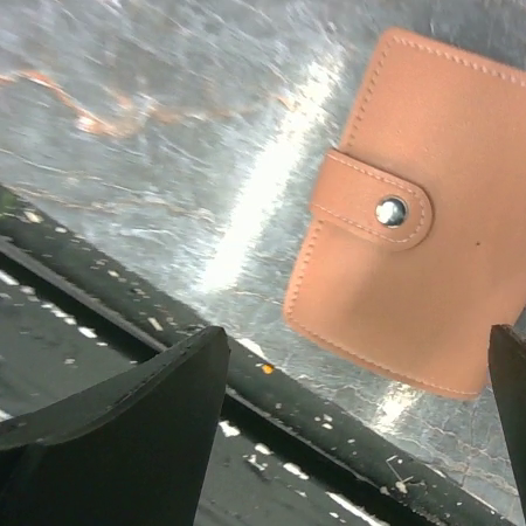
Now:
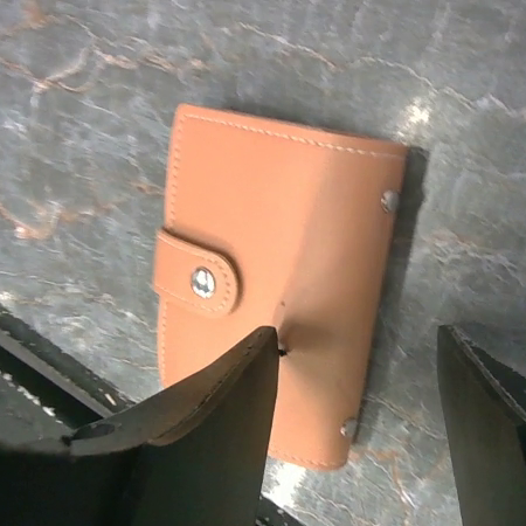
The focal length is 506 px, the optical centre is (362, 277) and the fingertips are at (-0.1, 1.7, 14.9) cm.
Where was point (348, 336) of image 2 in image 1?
out of view
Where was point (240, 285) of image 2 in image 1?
[433, 220]
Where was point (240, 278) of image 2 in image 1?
[434, 213]
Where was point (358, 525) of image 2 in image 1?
[463, 450]
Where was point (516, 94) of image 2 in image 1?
out of view
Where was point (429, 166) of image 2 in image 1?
out of view
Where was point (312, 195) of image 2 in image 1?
out of view
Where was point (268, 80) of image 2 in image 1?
[469, 21]
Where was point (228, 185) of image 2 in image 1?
[435, 119]
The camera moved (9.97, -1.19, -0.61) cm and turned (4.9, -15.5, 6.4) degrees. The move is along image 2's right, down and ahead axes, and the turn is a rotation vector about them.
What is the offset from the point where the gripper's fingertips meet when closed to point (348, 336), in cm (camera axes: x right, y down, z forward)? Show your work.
Same point in image 1: out of view, so can't triangulate
Depth ≈ 15.1 cm
Right of the camera = (x − centre x) × depth / focal length = (348 − 362) × 15.1 / 506 = -0.4 cm
Down from the camera = (y − centre y) × depth / focal length = (336 − 277) × 15.1 / 506 = 1.8 cm
From the fingertips = (right, down, depth) − fingertips = (-0.4, 1.8, 15.1) − (-0.1, 1.7, 14.9) = (-0.3, 0.1, 0.2) cm
Between the fingers? yes
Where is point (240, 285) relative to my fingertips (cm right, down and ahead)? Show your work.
Same point in image 1: (433, 220)
Lens distortion: small
Corrected for the turn = (433, 220) rotated by (-4.9, 15.5, -6.4) degrees = (576, 245)
Shift in x = 576 − 240 = 336 px
Pixels from centre = 576 − 362 = 214 px
Depth = (focal length × move right − pixels from centre × move ahead) / shift = (506 × 9.97 − 214 × (-0.61)) / 336 = (5044.82 − (-130.54)) / 336 = 5175.36 / 336 = 15.4 cm
Right of the camera = (x − centre x) × depth / focal length = (240 − 362) × 15.4 / 506 = -3.7 cm
Down from the camera = (y − centre y) × depth / focal length = (285 − 277) × 15.4 / 506 = 0.2 cm
From the fingertips = (right, down, depth) − fingertips = (-3.7, 0.2, 15.4) − (-0.1, 1.7, 14.9) = (-3.6, -1.5, 0.5) cm
Between the fingers? maybe
